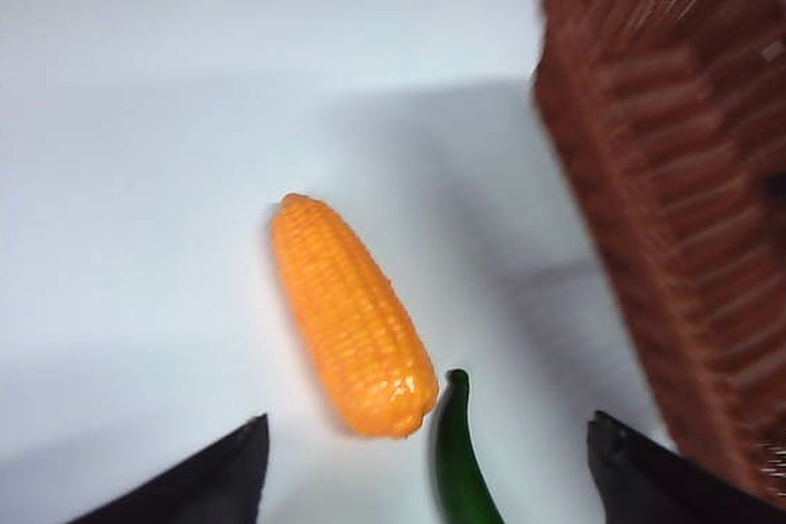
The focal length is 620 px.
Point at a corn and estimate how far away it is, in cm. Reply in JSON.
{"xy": [375, 373], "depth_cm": 26.9}
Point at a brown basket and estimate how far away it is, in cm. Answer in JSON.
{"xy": [682, 94], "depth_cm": 36.1}
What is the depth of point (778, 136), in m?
0.344
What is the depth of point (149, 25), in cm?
37.0
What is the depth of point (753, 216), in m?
0.358
